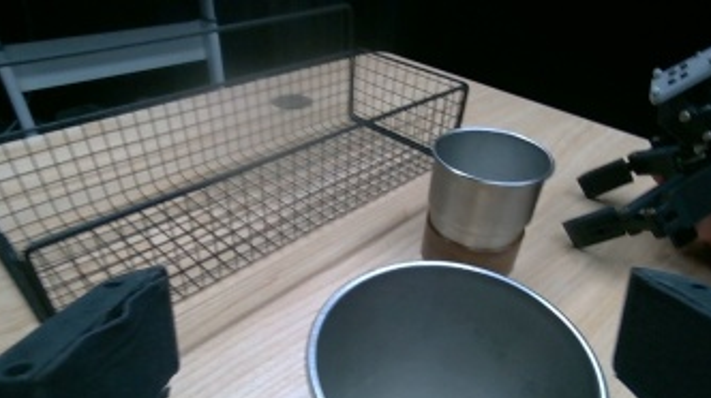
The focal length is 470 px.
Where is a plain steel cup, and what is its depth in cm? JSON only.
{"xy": [457, 386], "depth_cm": 19.0}
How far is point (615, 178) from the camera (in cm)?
40.6
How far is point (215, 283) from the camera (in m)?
0.32
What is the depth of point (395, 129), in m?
0.52
